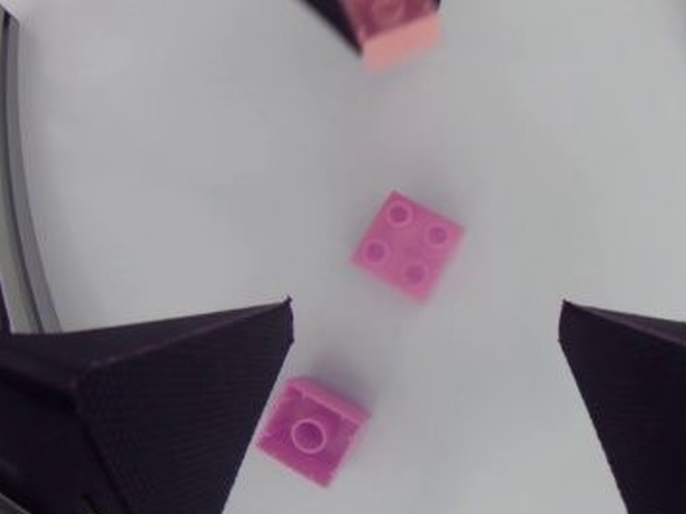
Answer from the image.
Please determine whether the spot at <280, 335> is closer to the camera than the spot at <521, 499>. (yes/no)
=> Yes.
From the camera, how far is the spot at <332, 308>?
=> 17.9cm.
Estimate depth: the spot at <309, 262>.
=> 18.4cm.
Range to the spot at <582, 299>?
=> 15.7cm.
